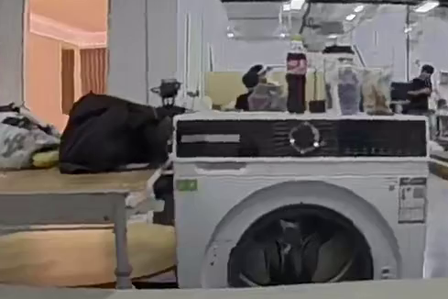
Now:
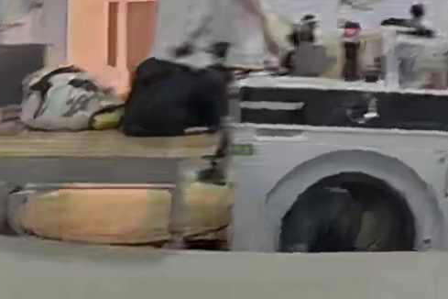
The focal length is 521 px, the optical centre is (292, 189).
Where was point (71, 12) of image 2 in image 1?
[25, 60]
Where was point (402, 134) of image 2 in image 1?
[350, 162]
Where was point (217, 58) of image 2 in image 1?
[167, 98]
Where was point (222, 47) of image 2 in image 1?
[171, 87]
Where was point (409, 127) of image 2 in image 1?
[357, 154]
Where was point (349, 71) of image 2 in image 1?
[295, 103]
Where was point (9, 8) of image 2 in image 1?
out of view
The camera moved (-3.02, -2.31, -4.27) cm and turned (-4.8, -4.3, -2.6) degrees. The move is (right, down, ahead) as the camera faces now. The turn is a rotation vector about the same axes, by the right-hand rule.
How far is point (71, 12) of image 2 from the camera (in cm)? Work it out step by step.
Same point in image 1: (25, 60)
Lens distortion: too large to triangulate
Estimated depth ≈ 565.5 cm
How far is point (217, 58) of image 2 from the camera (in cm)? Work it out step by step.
Same point in image 1: (167, 98)
Lens distortion: small
With the camera's turn undone = (167, 98) rotated by (4.8, 4.3, 2.6) degrees = (211, 49)
Shift in y = 49 - 58 = -9 px, too small to triangulate
Estimated depth ≈ 246.9 cm
